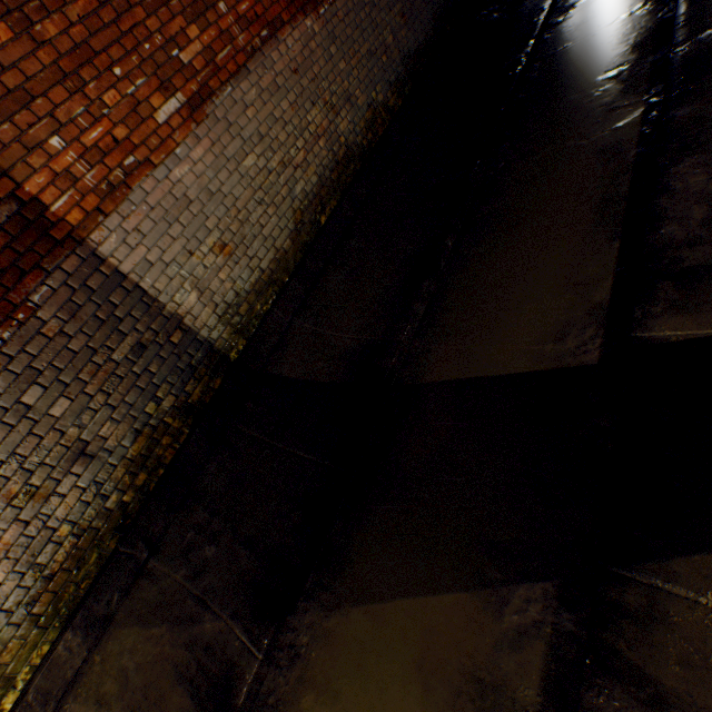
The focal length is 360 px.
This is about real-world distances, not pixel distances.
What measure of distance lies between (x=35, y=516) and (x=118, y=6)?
396 centimetres

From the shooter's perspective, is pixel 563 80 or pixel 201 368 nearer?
pixel 201 368

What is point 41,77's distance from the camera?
2.51m

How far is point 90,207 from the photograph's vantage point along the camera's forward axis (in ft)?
9.09

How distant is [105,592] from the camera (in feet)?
9.25

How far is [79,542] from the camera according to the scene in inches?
110

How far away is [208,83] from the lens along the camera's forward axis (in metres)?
3.39

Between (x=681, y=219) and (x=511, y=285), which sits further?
(x=511, y=285)

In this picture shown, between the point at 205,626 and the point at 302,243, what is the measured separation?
12.2 feet

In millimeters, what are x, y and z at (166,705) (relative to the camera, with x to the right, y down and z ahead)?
(-1286, 2373, 2414)

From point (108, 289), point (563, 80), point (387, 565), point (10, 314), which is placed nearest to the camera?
point (387, 565)

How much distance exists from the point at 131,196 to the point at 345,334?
2.20m

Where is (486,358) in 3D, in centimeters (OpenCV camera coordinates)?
(99, 2, 271)

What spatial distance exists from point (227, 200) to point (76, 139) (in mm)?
1209

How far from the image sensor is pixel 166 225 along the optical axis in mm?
3168

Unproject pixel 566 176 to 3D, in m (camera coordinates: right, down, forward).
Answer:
(1.99, -1.70, 3.36)

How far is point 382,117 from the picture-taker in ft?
17.0

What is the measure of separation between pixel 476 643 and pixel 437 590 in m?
0.30

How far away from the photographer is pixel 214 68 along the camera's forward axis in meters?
3.42

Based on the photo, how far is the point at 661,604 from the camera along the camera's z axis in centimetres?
139

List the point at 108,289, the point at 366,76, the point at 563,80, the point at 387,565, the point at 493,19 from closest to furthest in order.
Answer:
1. the point at 387,565
2. the point at 108,289
3. the point at 563,80
4. the point at 366,76
5. the point at 493,19

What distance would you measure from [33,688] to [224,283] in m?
3.40

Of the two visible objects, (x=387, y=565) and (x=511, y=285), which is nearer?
(x=387, y=565)
